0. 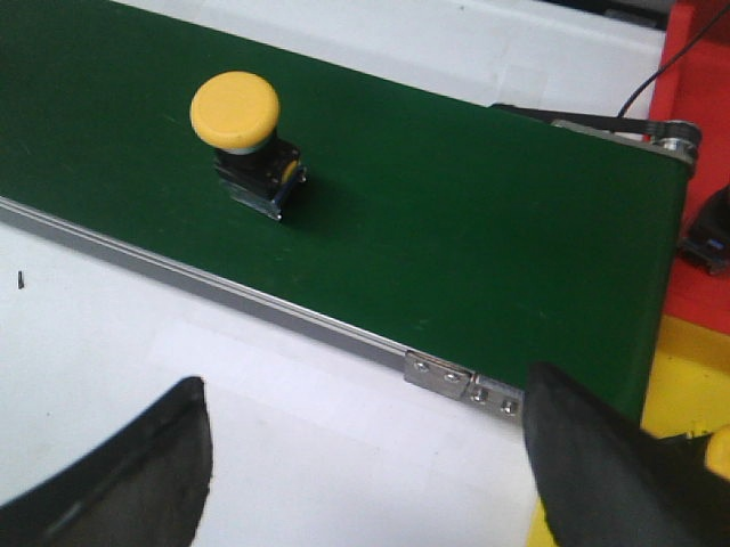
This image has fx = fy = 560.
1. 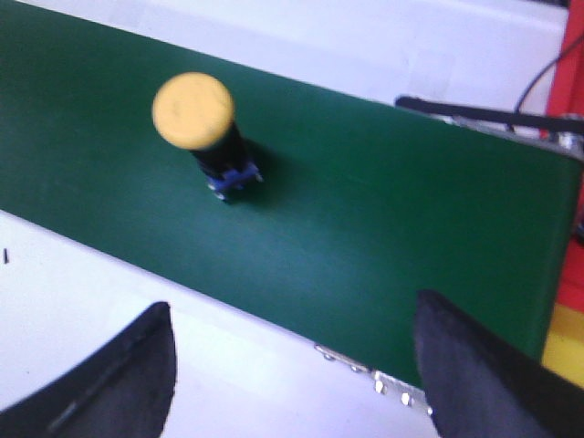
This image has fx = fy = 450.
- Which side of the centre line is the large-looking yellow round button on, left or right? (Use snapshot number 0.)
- Left
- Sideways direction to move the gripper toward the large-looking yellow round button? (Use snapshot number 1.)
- Left
